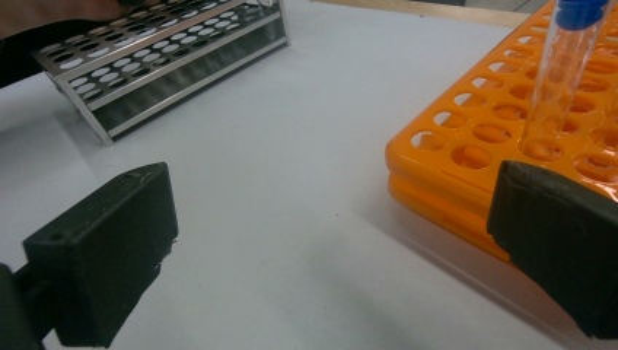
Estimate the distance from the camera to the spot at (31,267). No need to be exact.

approx. 5 centimetres

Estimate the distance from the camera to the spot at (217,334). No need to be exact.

approx. 16 centimetres

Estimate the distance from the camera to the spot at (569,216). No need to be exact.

approx. 6 centimetres

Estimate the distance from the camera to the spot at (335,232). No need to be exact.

approx. 19 centimetres

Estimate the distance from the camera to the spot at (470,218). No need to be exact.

approx. 15 centimetres

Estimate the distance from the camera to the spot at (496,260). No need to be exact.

approx. 16 centimetres

